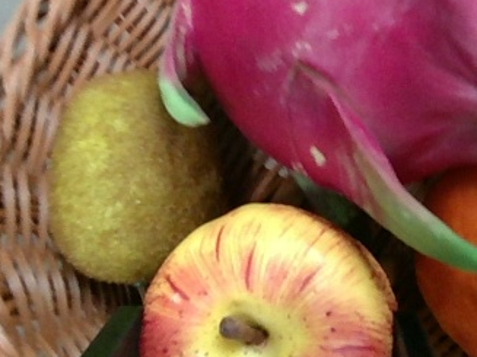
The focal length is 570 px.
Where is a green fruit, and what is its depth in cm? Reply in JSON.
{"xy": [134, 178], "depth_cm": 16.1}
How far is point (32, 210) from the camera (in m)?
0.18
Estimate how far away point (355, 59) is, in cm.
13.7
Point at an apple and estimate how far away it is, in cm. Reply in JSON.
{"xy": [267, 332], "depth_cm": 13.6}
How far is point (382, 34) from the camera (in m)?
0.14
